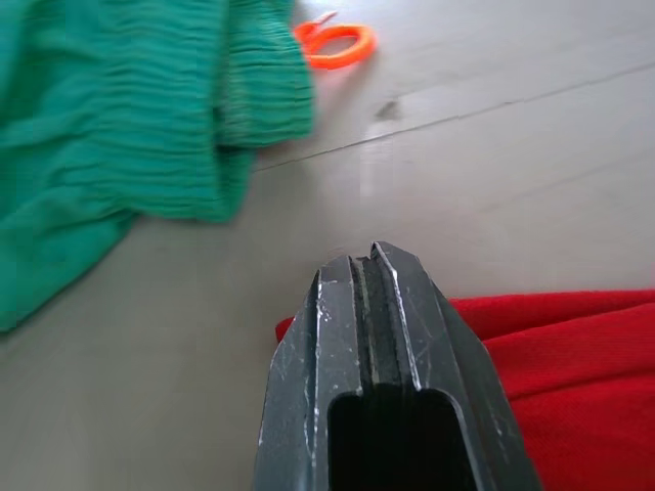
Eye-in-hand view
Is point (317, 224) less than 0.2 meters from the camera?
Yes.
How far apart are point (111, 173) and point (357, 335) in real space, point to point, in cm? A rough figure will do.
8 centimeters.
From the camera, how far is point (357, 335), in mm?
62 millimeters.
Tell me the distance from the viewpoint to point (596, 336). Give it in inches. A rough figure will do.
3 inches.
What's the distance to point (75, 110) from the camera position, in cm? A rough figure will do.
10 centimeters.
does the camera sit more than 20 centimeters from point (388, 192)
No.
